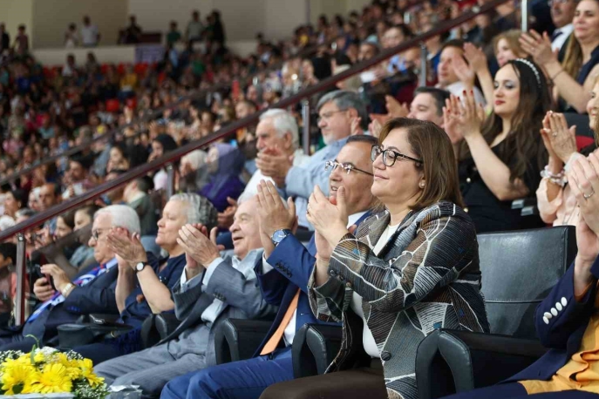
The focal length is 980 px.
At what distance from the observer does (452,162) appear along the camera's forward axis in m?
2.56

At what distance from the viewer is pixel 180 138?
806cm

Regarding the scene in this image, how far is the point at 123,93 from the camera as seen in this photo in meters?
14.3

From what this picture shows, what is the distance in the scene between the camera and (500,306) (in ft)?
9.11

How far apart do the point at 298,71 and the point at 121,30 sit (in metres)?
8.88

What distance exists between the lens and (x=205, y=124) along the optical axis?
772 cm

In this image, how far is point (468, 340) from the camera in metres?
2.21

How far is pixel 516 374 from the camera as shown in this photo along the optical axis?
224 centimetres

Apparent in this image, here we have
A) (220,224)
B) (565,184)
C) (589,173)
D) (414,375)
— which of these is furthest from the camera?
(220,224)

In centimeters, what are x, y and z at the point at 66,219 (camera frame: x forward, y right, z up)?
(468, -111, -10)

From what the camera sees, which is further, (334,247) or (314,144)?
(314,144)

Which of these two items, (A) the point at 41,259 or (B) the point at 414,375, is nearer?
(B) the point at 414,375

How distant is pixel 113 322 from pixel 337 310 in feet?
5.25

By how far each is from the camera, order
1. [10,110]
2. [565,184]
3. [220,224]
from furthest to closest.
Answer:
1. [10,110]
2. [220,224]
3. [565,184]

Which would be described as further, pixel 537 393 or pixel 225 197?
pixel 225 197

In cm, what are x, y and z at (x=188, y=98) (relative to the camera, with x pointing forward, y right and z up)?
(867, -97, 89)

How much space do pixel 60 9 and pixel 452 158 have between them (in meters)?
14.9

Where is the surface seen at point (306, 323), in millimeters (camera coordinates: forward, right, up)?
(2741, 19, -346)

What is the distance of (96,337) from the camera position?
397 cm

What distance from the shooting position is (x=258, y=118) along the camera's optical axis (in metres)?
5.02

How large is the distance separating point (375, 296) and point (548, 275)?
572 mm

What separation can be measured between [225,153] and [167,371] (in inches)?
67.3

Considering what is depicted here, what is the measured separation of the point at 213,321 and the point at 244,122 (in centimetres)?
170
